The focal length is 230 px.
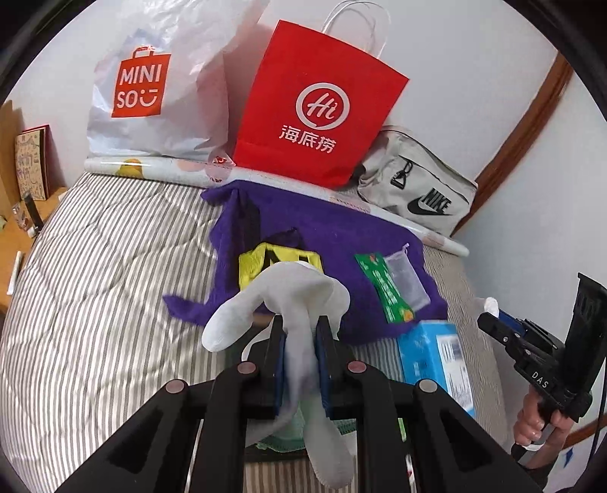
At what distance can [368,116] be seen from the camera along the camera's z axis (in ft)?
1.057

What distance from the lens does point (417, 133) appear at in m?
0.463

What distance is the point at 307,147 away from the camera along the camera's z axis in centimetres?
36.8

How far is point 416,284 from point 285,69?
395 mm

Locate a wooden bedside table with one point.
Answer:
[15, 235]

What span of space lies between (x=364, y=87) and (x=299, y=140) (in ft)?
0.477

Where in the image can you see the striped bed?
(95, 303)

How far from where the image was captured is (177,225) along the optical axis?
10.78 inches

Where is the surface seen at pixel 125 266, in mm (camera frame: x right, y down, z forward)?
(-201, 4, 215)

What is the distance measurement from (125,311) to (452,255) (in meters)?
0.711

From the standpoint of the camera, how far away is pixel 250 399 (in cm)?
6.5

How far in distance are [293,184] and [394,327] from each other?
25.5cm

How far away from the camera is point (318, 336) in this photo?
0.101 metres

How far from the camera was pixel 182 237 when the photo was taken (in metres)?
0.267

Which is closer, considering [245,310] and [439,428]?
[439,428]

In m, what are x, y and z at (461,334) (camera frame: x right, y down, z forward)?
(0.328, 0.144, 0.375)

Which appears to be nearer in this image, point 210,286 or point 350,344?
point 210,286

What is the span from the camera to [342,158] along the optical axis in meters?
0.393

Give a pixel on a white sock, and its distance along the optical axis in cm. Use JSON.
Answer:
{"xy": [292, 300], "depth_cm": 13.1}

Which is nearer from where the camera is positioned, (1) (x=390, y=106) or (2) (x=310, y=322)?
(2) (x=310, y=322)
